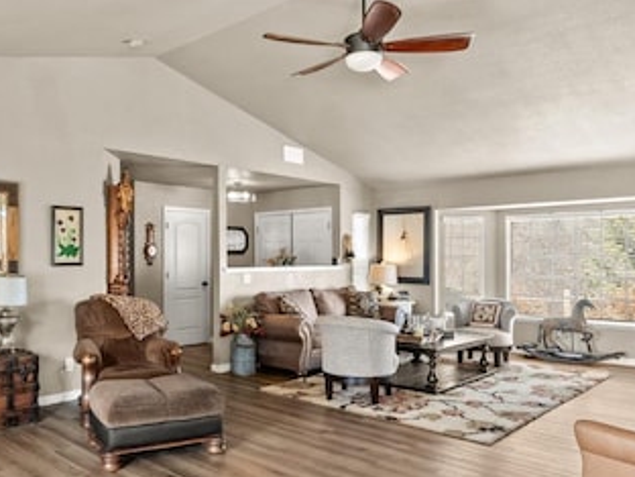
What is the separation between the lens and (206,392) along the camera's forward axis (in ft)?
12.9

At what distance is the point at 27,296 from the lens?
487 centimetres

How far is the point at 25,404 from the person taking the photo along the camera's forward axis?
4.49 meters

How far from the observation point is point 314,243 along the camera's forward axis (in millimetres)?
9227

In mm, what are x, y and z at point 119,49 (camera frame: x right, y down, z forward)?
(-1801, -1696, 5060)

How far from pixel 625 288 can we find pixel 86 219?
6714 millimetres

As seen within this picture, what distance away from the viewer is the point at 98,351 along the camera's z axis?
14.3 ft

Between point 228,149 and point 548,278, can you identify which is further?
point 548,278

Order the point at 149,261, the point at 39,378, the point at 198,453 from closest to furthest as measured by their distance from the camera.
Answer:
1. the point at 198,453
2. the point at 39,378
3. the point at 149,261

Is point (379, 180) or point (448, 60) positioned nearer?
point (448, 60)

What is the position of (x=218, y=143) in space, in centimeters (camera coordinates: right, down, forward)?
(-120, -113, 679)

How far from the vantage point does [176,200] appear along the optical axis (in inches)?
340

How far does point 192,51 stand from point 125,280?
8.02 ft

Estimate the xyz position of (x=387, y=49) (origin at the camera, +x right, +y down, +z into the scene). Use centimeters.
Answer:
(46, -128, 399)

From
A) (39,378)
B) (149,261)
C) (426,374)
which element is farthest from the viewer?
(149,261)

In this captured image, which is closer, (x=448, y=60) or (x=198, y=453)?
(x=198, y=453)

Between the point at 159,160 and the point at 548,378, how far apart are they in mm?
4926

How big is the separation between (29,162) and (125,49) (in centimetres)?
133

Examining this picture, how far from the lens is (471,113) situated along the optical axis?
636cm

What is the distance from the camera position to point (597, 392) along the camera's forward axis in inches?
241

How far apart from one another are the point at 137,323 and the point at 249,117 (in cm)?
332

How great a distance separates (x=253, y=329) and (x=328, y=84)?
284 cm

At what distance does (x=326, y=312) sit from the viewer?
293 inches
